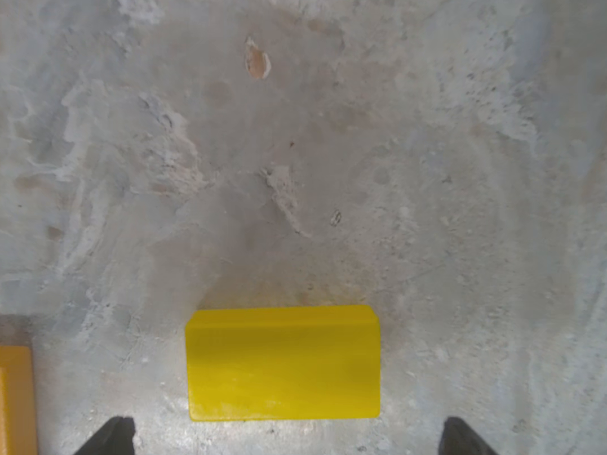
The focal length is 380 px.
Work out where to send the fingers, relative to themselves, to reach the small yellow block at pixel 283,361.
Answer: The move is 1 mm to the left, 1 mm up and 21 mm forward.
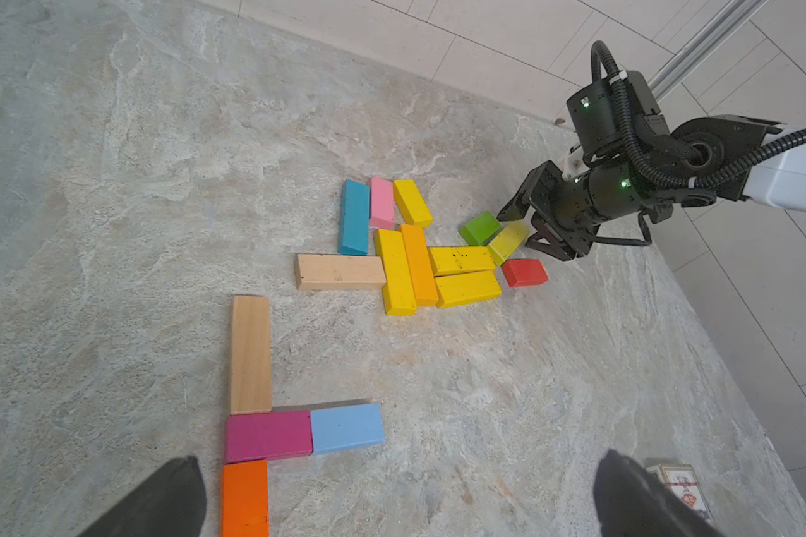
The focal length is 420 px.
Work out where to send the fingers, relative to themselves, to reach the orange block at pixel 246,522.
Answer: The move is 97 mm to the left, 184 mm down and 98 mm forward.
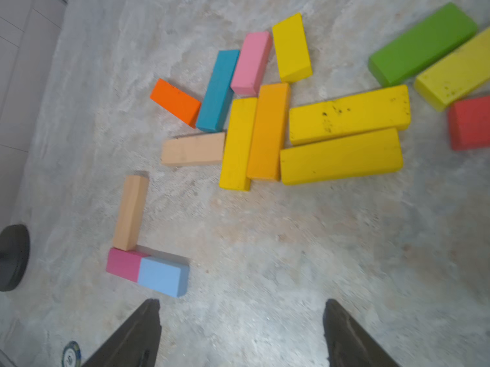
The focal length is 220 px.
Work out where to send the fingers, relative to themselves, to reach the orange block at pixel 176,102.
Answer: The move is 82 mm to the left, 49 mm up and 231 mm forward.
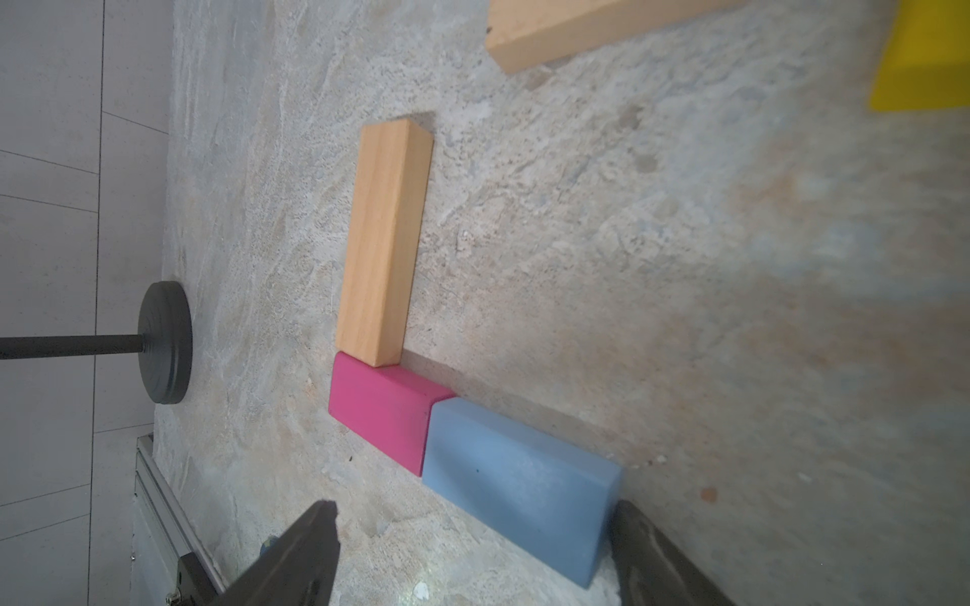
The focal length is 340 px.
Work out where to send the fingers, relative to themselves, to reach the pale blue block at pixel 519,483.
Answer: The move is 14 mm to the right, 5 mm up and 6 mm forward.
